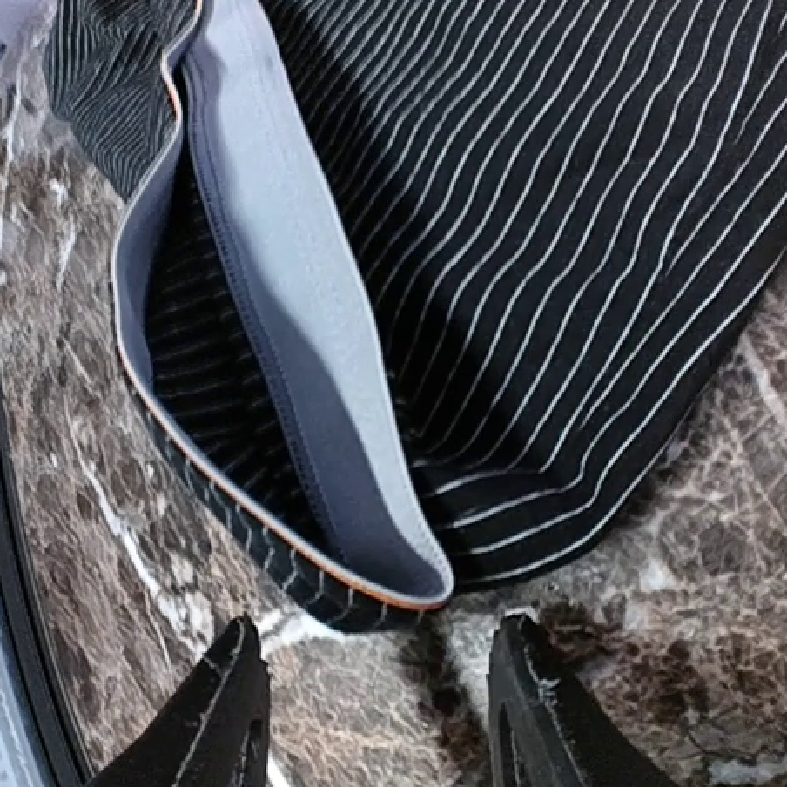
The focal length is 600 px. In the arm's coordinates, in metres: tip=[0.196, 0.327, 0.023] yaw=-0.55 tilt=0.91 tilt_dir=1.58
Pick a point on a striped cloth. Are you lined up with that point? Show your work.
Striped cloth: pixel (571, 143)
Where the gripper would land, going straight down: (419, 658)
Error right in the picture ≈ 0.041 m
Error up in the picture ≈ 0.090 m
Picture right, in the arm's axes = (cos(yaw), sin(yaw)) = (cos(-0.55), sin(-0.55)) = (0.853, -0.523)
Picture up, in the arm's axes = (-sin(yaw), cos(yaw)) = (0.523, 0.853)
Move = error right · picture right + error up · picture up = 0.041 · (0.853, -0.523) + 0.090 · (0.523, 0.853) = (0.082, 0.055) m
New position = tip + move = (0.196, 0.327) + (0.082, 0.055) = (0.278, 0.382) m
Length of the move = √(0.082² + 0.055²) = 0.099 m
Lined up (within 0.02 m)? 0.099 ≥ 0.02, so no
